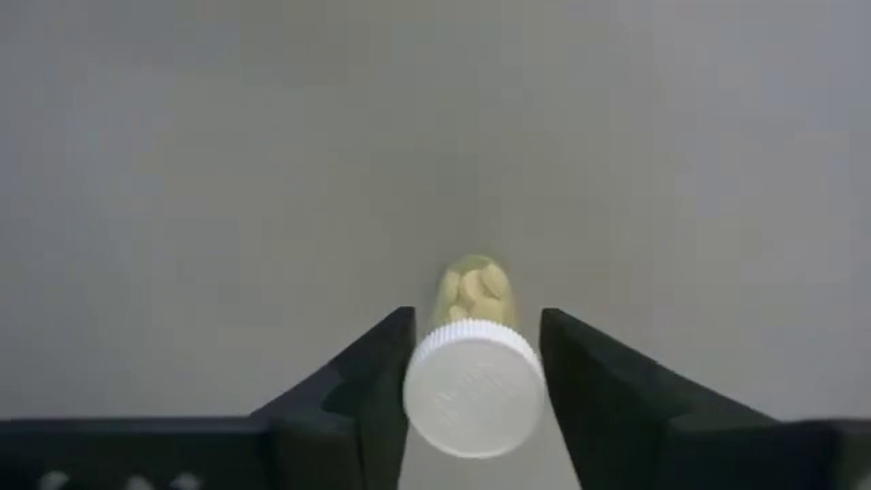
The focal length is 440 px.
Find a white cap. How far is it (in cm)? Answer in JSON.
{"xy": [477, 392], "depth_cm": 8.1}
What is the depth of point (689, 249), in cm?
12.1
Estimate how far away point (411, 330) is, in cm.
9.4
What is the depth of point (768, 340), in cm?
12.3
